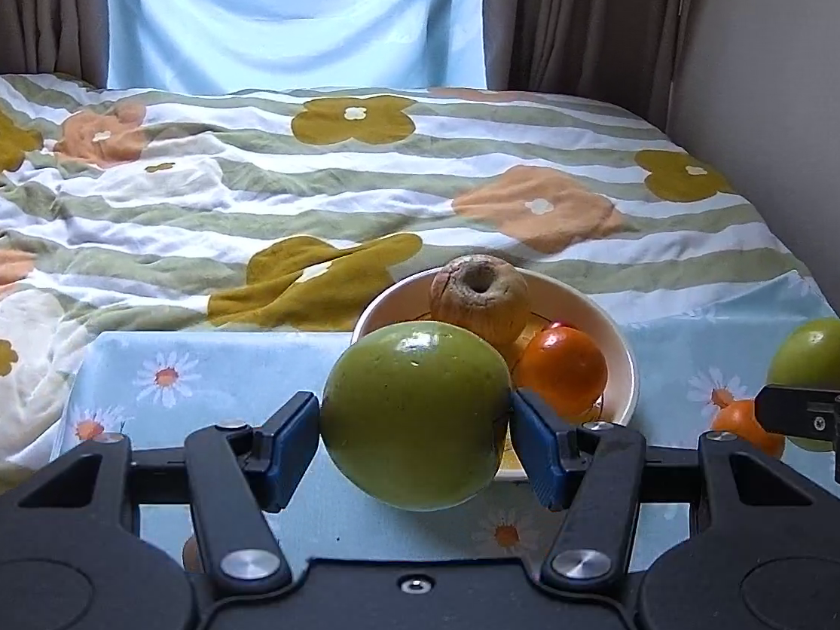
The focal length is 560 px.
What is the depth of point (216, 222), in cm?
88.0
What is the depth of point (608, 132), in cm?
122.4
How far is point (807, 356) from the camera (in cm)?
17.0
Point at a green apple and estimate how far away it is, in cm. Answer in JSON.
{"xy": [414, 404], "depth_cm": 13.3}
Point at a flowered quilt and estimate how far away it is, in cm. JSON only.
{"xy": [4, 220], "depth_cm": 83.3}
